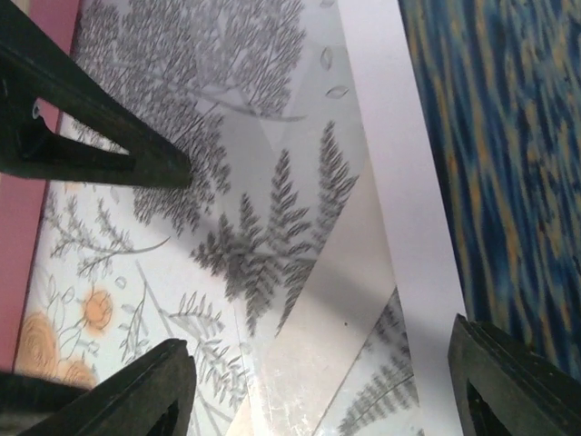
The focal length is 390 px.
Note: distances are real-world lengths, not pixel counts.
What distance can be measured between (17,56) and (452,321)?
14.2 centimetres

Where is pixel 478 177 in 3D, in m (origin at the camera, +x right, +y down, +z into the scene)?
(0.047, -0.010, 0.094)

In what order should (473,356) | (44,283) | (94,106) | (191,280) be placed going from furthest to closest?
(44,283), (191,280), (94,106), (473,356)

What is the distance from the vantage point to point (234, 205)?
13.9cm

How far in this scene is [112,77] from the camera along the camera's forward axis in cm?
18.5

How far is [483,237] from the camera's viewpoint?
0.09 m

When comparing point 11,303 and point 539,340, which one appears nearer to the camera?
point 539,340

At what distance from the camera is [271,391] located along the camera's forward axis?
126 millimetres

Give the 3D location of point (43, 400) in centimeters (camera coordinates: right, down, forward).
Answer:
(-5.3, 3.9, 8.7)

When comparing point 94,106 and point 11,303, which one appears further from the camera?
point 11,303

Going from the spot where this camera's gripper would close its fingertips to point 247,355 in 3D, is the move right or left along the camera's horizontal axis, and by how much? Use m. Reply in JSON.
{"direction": "left", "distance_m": 0.023}

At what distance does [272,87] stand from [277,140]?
0.02 meters

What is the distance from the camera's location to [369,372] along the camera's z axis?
108mm

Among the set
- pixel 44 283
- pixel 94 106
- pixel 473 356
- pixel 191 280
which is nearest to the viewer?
pixel 473 356

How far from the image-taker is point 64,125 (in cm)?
20.3

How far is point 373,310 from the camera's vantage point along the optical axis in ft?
0.36

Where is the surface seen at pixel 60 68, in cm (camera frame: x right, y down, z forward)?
(-7.0, -4.6, 12.3)

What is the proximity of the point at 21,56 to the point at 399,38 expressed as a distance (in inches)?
4.32

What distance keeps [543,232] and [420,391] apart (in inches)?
2.00

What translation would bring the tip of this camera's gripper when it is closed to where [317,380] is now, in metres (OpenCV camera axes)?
(0.000, 0.014, 0.022)

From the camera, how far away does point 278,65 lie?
133mm

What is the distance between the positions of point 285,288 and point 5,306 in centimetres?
16.9

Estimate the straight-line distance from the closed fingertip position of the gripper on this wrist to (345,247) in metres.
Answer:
0.03

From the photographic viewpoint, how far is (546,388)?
59mm

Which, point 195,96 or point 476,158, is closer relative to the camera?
point 476,158

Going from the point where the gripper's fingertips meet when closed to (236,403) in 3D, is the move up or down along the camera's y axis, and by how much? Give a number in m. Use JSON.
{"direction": "down", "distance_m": 0.029}

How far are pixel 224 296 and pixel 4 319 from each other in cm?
14.5
